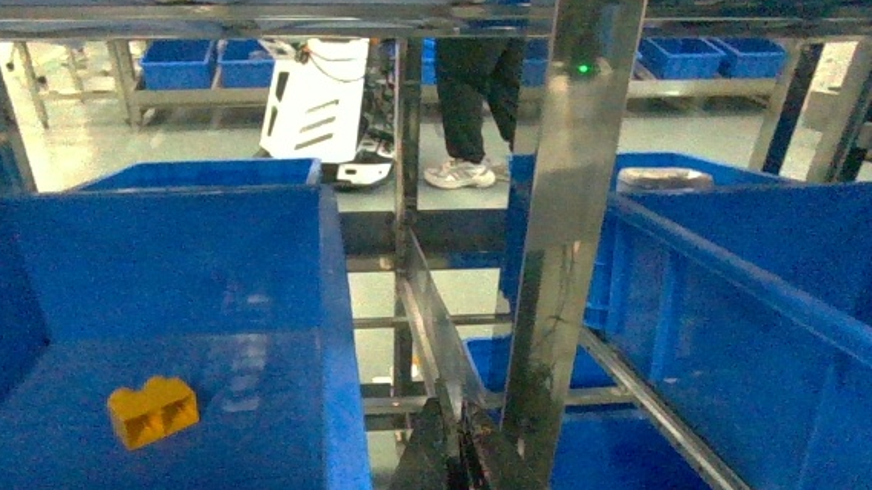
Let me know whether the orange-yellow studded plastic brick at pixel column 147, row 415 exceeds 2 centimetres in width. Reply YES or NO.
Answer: YES
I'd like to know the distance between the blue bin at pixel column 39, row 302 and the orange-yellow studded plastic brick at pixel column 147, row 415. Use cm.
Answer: As the crow flies, the blue bin at pixel column 39, row 302 to the orange-yellow studded plastic brick at pixel column 147, row 415 is 24.5 centimetres.
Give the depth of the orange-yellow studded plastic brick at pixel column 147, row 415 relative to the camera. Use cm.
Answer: The distance from the camera to the orange-yellow studded plastic brick at pixel column 147, row 415 is 52.4 centimetres.
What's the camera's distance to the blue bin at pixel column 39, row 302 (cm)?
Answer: The blue bin at pixel column 39, row 302 appears at a camera distance of 66.8 centimetres.
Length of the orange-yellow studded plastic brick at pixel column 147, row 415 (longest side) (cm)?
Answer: Tip to tip, the orange-yellow studded plastic brick at pixel column 147, row 415 measures about 7.1 centimetres.
